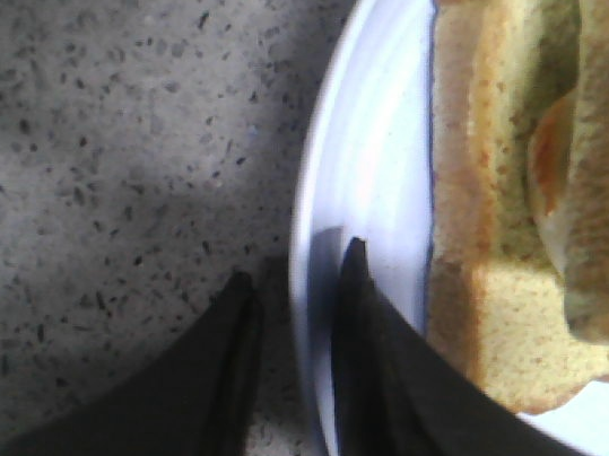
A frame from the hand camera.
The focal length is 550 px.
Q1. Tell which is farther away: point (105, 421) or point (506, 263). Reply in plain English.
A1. From the camera's viewpoint, the farther of point (105, 421) and point (506, 263) is point (506, 263).

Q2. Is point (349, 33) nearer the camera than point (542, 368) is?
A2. Yes.

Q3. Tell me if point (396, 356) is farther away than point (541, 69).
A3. No.

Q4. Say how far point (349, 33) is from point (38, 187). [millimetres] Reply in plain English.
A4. A straight line from point (349, 33) to point (38, 187) would be 68 millimetres long.

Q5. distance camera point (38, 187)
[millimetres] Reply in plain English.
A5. In camera coordinates, point (38, 187) has a depth of 112 millimetres.

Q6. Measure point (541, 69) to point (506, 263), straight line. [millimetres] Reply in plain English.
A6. Between point (541, 69) and point (506, 263), the distance is 47 millimetres.

